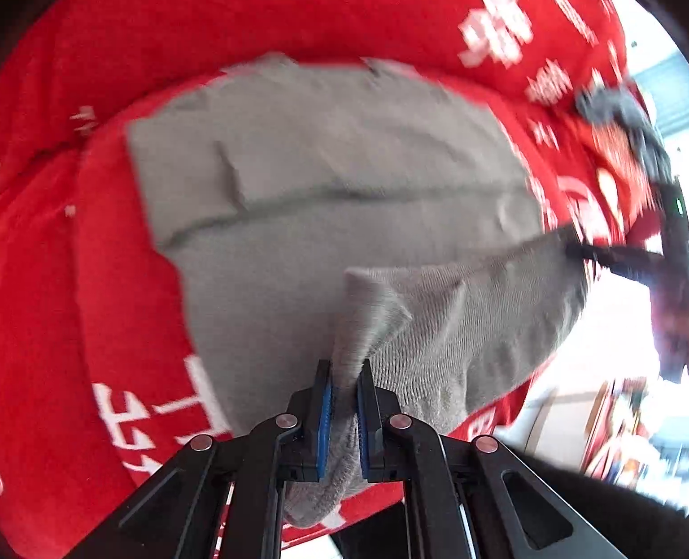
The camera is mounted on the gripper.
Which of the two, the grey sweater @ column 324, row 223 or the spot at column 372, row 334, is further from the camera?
grey sweater @ column 324, row 223
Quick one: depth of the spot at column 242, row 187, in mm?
184
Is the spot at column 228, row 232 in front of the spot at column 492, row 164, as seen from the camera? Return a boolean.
true
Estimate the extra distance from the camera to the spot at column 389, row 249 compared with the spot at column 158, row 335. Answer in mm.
51
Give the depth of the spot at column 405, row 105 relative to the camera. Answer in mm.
274
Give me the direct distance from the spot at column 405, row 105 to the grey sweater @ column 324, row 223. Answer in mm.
200
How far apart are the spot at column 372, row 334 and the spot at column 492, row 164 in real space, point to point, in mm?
286
